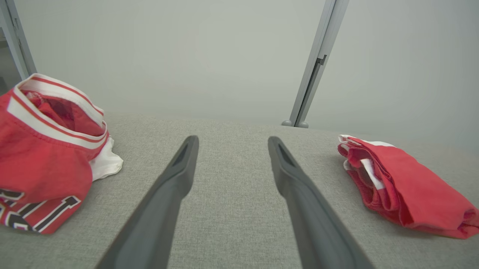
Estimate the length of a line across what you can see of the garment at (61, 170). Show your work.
Real span ≈ 14.8 cm
Endpoints: (61, 81), (61, 223)
Apparent span = 223 − 81 = 142 px
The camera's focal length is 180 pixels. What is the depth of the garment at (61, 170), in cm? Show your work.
Distance = focal length × real span / apparent span = 180 × 14.8 / 142 = 18.8 cm
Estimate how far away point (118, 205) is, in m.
0.207
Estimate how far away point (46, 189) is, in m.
0.152
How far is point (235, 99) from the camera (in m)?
0.692
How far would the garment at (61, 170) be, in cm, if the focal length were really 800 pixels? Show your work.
Distance = focal length × real span / apparent span = 800 × 14.8 / 142 = 83.4 cm
